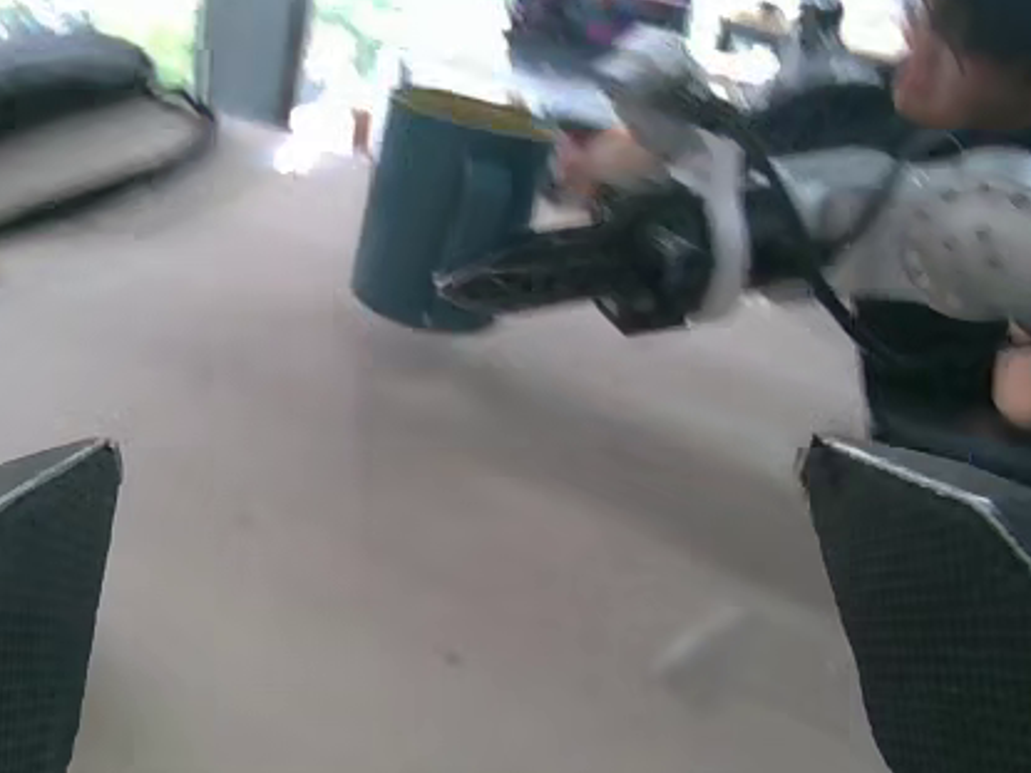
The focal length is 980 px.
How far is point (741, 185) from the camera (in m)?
0.39
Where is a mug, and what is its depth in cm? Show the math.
Position in the image: (436, 212)
Endpoints: (417, 326), (476, 100)
Apparent span = sqrt((476 - 417)^2 + (326 - 100)^2) = 234 px
Real span: about 10.6 cm
Depth = focal length * real span / apparent span = 980 * 10.6 / 234 = 44.4 cm
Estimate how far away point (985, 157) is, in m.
0.39
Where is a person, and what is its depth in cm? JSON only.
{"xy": [1007, 31], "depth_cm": 84.8}
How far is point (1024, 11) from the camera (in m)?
0.84
